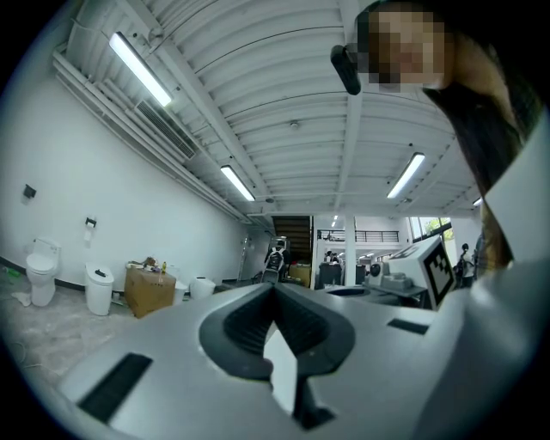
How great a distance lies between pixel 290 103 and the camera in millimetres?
1230

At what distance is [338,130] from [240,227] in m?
4.211

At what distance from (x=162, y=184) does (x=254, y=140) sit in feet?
6.591

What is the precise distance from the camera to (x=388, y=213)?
2810 millimetres

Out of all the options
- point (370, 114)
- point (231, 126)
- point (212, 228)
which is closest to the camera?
point (370, 114)

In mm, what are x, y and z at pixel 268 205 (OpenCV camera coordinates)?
(-106, -405, 3840)

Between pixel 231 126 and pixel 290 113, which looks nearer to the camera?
pixel 290 113

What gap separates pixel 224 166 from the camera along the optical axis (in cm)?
199.1

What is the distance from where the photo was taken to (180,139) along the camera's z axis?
5.214ft

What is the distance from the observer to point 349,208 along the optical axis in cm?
318.5

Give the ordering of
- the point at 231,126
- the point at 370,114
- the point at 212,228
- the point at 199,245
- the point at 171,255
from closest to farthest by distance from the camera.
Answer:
1. the point at 370,114
2. the point at 231,126
3. the point at 171,255
4. the point at 199,245
5. the point at 212,228

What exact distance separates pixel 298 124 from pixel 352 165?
1220 millimetres

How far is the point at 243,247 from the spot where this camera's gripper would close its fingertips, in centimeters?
510.3

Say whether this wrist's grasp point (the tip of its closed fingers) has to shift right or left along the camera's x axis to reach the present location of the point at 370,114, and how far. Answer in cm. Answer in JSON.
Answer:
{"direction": "right", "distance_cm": 121.7}

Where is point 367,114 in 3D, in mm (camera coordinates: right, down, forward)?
(1181, -1300, 1117)

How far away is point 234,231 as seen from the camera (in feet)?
14.495

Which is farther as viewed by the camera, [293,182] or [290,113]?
[293,182]

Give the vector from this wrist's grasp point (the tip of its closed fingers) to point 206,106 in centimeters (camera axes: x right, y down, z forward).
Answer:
(-78.5, -140.3, 103.3)

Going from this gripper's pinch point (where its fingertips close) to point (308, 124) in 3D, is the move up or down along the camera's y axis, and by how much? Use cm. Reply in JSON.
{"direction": "up", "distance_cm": 132.2}

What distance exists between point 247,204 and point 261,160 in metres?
1.911

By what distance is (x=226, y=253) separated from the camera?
156.40 inches

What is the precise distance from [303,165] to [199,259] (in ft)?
10.555

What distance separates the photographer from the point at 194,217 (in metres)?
2.882

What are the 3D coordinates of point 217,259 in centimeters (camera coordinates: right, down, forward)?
(-161.3, 121.3, 359.0)

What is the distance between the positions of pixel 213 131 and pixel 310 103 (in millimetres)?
1456

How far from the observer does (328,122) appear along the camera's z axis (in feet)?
4.504

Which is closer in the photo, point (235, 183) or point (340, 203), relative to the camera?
point (235, 183)
